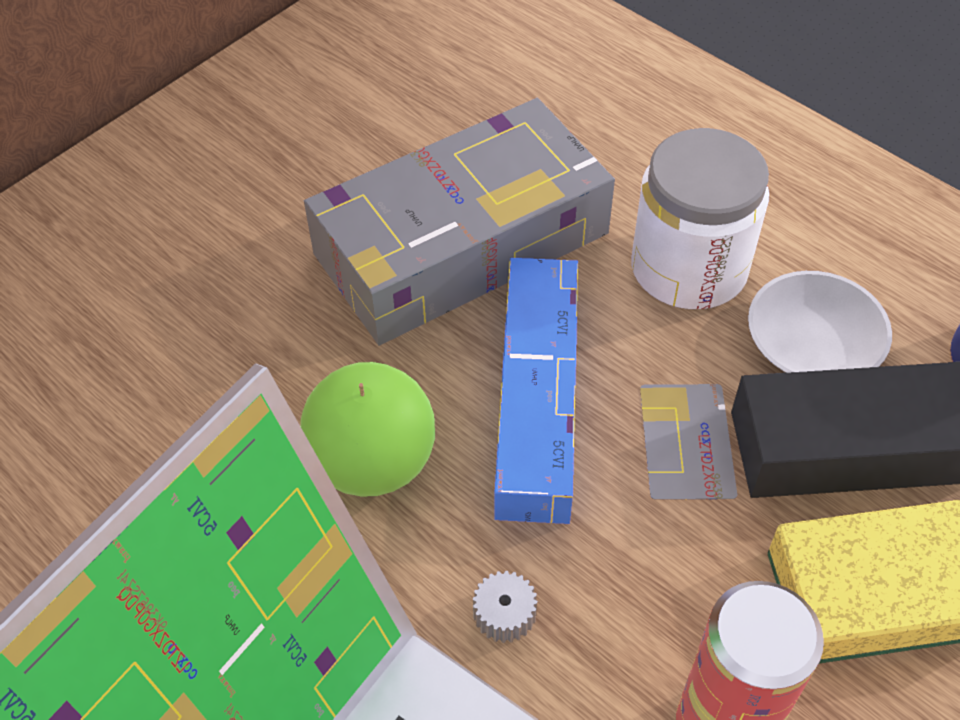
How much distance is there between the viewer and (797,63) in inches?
79.49

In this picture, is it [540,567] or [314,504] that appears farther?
[540,567]

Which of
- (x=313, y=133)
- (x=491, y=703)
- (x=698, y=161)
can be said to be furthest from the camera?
(x=313, y=133)

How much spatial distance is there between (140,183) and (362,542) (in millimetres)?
410

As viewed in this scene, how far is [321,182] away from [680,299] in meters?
0.29

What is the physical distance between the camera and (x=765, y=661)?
55.3 centimetres

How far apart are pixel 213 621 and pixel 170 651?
25mm

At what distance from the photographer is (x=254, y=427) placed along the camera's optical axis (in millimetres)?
557

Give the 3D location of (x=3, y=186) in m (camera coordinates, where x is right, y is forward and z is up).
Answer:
(-0.365, 0.931, 0.133)

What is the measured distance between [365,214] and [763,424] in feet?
0.97

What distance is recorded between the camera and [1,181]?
0.93 meters

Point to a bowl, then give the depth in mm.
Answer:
(819, 323), 827 mm

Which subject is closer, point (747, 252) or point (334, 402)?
point (334, 402)

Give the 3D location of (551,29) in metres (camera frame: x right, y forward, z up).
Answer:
(0.060, 1.014, 0.276)

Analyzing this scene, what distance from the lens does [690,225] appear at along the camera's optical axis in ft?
2.54

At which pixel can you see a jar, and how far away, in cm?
(699, 218), 76.5 cm

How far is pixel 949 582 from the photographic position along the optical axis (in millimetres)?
682

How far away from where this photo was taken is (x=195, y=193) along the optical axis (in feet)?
2.98

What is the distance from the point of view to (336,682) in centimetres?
64.8
